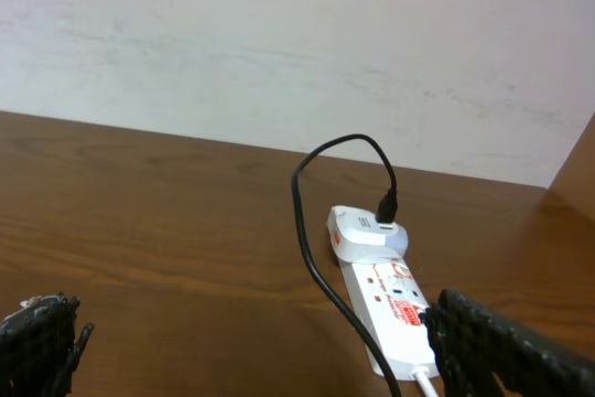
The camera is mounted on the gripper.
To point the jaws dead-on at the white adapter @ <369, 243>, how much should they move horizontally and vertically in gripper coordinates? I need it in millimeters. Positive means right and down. +116, +107
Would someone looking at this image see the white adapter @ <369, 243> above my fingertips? yes
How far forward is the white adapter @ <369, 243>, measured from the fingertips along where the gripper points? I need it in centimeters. 21.5
